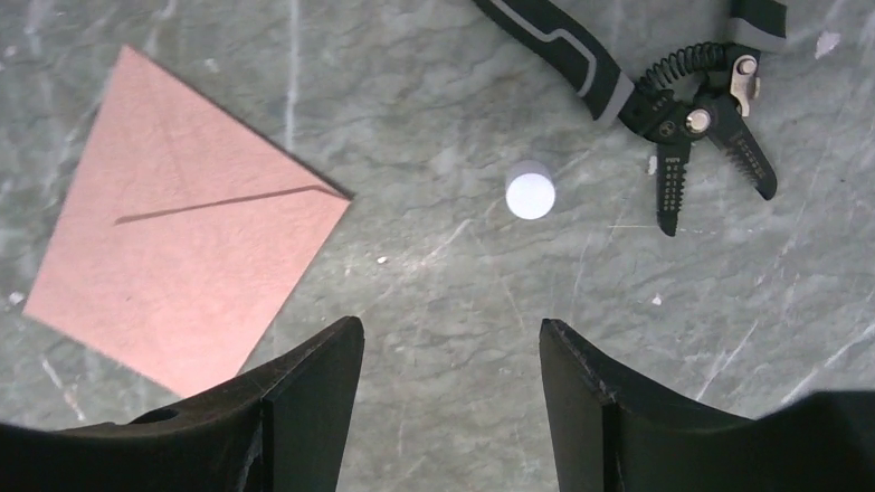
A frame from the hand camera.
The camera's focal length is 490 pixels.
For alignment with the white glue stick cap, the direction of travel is right.
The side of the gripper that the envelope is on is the left.
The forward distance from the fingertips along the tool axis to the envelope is 3.2 in.
